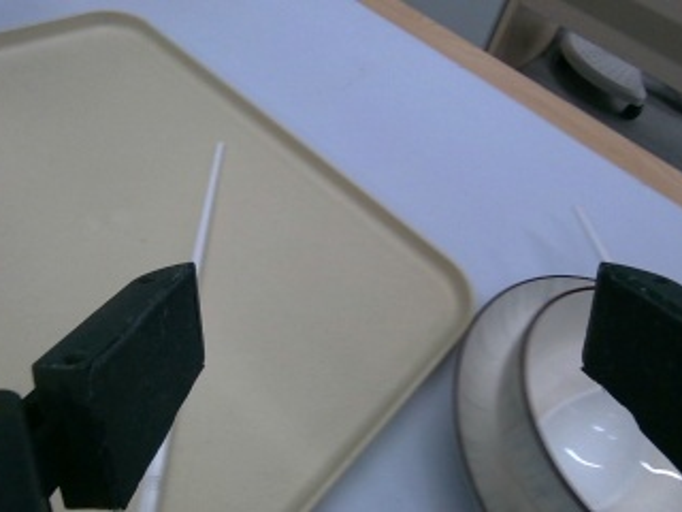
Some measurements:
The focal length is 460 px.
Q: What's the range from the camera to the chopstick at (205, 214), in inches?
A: 11.1
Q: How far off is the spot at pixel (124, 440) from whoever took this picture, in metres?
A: 0.069
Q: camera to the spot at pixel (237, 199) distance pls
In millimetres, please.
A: 292
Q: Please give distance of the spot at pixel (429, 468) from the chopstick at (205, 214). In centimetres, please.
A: 18.7
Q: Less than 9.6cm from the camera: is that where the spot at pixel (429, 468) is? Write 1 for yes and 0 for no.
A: 0
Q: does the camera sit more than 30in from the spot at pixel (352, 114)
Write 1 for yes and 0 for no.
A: 0
